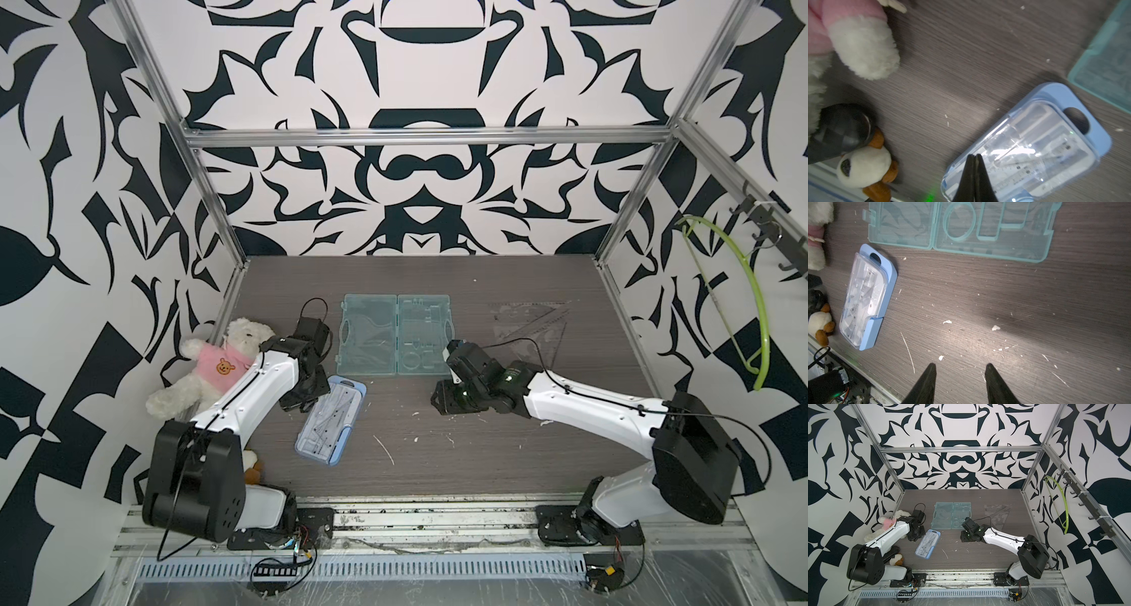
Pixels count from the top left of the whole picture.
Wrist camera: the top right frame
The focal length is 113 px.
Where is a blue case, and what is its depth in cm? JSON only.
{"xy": [1035, 145], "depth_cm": 12.3}
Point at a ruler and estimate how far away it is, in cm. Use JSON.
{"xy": [1023, 171], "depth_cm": 13.4}
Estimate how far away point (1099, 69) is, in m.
0.108
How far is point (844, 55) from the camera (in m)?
0.098
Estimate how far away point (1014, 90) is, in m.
0.126
